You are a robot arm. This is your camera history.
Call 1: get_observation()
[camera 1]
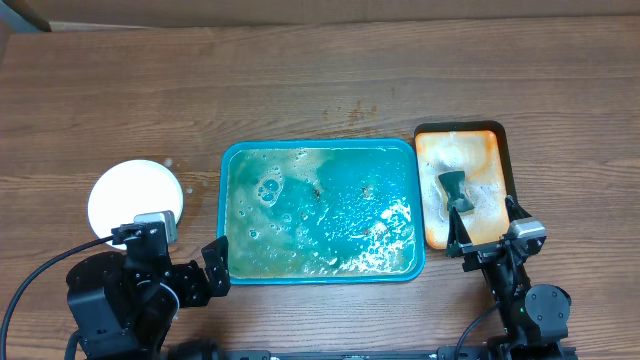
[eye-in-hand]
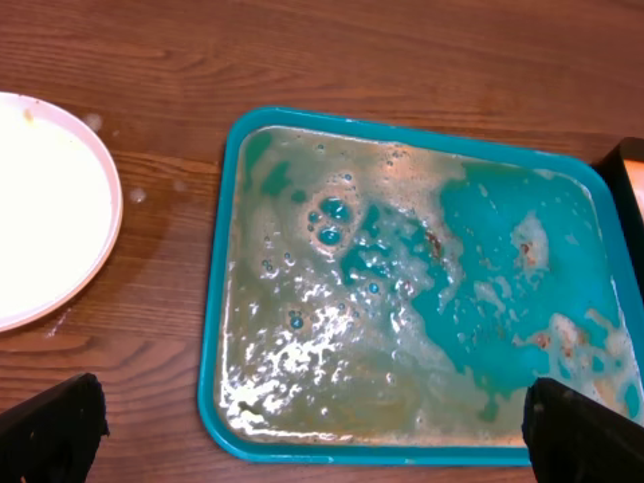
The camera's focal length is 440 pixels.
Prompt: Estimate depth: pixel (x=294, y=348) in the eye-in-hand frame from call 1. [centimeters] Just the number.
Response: 34.2

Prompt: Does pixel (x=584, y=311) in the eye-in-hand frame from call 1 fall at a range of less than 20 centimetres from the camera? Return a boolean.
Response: false

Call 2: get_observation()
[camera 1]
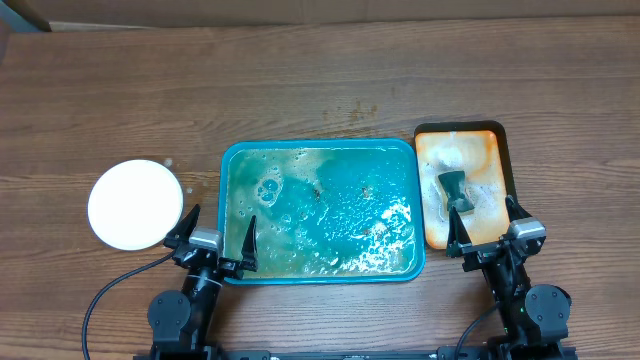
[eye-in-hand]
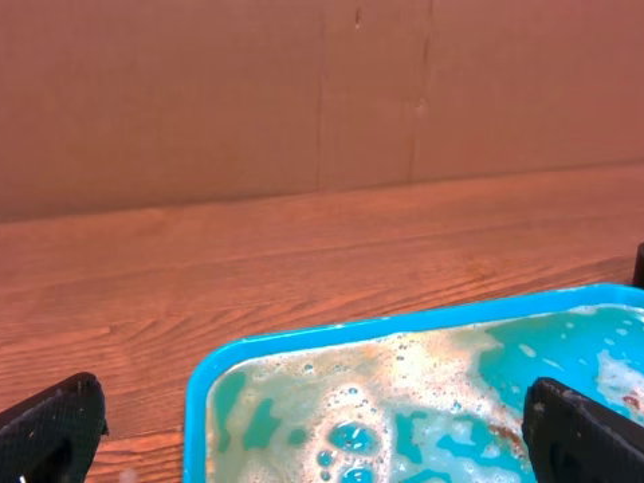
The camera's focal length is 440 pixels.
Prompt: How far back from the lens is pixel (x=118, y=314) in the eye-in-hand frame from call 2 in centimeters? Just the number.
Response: 39.1

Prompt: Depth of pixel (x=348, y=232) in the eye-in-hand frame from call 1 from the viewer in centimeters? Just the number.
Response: 39.3

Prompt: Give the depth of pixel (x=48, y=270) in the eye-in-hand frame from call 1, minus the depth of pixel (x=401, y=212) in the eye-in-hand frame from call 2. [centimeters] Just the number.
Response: -26.3

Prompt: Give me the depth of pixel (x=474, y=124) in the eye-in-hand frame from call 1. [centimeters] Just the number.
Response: 49.0

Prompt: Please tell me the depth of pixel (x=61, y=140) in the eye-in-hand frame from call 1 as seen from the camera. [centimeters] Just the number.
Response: 34.8

